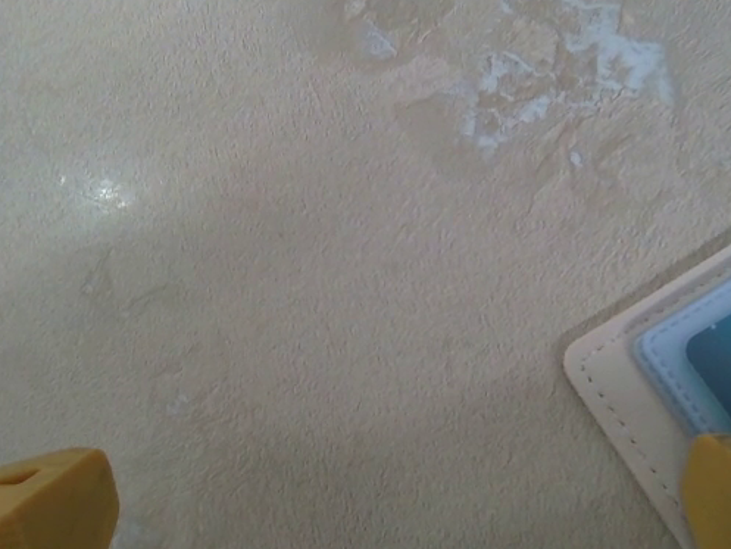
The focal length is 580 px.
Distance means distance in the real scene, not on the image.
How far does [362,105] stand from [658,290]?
7.1cm

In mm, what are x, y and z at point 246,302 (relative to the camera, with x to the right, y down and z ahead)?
(-25, 6, 124)

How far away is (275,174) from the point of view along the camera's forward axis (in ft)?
0.417

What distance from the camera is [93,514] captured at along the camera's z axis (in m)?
0.092

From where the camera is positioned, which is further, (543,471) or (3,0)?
(3,0)

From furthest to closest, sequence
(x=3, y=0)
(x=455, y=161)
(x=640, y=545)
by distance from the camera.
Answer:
(x=3, y=0)
(x=455, y=161)
(x=640, y=545)

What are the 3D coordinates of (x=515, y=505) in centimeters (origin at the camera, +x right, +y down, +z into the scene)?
(2.7, 4.2, 10.3)

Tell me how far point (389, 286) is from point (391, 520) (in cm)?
4.4

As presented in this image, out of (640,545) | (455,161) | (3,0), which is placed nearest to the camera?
(640,545)

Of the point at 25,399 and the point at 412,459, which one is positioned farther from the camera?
the point at 25,399

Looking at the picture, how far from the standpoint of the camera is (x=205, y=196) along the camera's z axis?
131 millimetres

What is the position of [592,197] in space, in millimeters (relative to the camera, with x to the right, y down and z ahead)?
(44, -15, 108)

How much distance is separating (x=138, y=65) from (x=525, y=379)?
0.117m

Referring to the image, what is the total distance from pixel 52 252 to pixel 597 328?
4.88 inches

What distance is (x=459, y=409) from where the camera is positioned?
4.27 inches

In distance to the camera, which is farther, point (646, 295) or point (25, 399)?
point (25, 399)

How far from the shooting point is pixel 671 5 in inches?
4.34

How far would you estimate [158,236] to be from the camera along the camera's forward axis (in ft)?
0.434

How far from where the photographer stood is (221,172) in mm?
131

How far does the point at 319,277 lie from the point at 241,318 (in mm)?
19

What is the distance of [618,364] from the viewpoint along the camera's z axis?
10.2 centimetres

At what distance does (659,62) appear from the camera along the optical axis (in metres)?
0.109

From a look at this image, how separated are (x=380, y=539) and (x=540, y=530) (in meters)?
0.029
